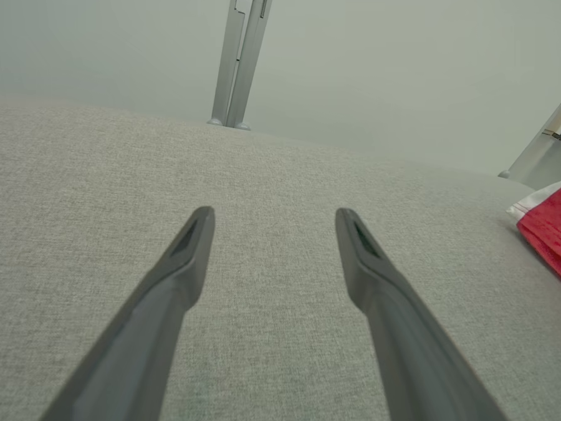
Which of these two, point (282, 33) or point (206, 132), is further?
point (282, 33)

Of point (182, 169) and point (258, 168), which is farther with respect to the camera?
point (258, 168)

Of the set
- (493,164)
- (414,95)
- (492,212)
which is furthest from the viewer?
(493,164)

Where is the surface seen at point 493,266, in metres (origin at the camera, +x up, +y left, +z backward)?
(-0.052, -0.199, -0.292)

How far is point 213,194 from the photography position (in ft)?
0.821

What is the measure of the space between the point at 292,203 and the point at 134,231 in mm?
132

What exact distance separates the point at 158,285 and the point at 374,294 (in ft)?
0.173

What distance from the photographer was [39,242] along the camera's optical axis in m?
0.170

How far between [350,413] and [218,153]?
245 millimetres

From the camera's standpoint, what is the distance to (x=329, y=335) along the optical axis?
0.184 m

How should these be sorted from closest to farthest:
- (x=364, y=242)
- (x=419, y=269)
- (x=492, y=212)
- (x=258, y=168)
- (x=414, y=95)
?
(x=364, y=242) < (x=419, y=269) < (x=258, y=168) < (x=492, y=212) < (x=414, y=95)

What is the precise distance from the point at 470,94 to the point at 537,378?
2.713 ft

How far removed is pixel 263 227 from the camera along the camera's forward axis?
0.776 feet

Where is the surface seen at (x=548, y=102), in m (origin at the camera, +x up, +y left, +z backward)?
(0.328, -0.816, -0.926)

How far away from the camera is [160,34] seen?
555 mm

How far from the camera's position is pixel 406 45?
696mm

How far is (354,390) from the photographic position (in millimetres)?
165

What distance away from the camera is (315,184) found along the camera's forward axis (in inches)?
12.34

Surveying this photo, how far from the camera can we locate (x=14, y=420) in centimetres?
11.3

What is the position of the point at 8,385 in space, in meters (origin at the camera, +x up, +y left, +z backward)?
(-0.075, 0.115, -0.120)

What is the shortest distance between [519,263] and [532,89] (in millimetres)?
842

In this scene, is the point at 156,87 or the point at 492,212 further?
the point at 156,87

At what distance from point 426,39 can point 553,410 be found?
29.23 inches
